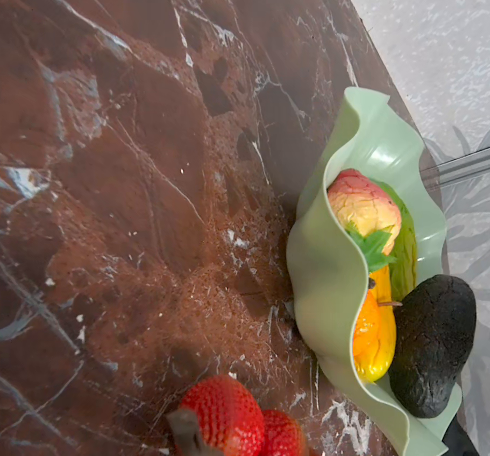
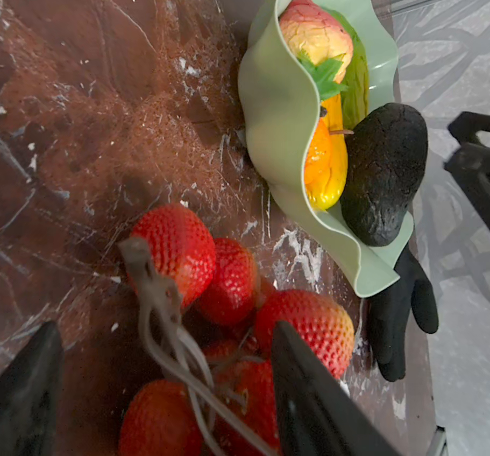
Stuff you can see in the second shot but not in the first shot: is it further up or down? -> down
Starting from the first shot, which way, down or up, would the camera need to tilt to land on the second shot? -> down
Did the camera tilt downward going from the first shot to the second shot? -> yes
